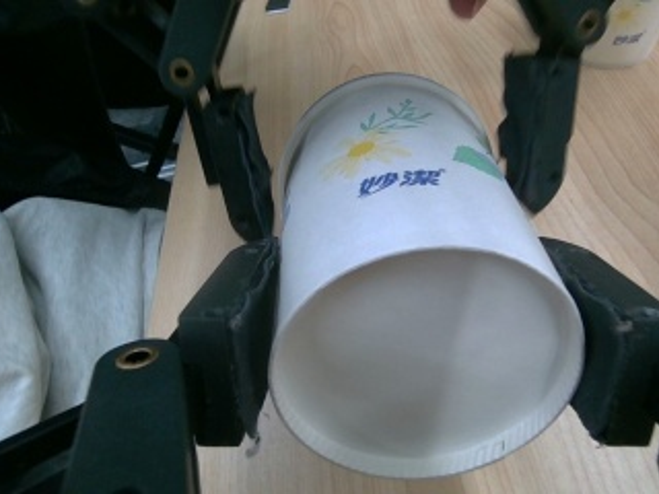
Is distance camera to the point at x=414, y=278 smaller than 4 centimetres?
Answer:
no
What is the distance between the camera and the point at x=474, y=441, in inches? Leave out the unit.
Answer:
3.1
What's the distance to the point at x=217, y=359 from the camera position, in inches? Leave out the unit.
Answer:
2.7
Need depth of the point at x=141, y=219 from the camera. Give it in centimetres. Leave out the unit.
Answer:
34.7
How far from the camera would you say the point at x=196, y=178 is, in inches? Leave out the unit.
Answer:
11.4
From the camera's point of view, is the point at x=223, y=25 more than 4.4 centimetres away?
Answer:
yes
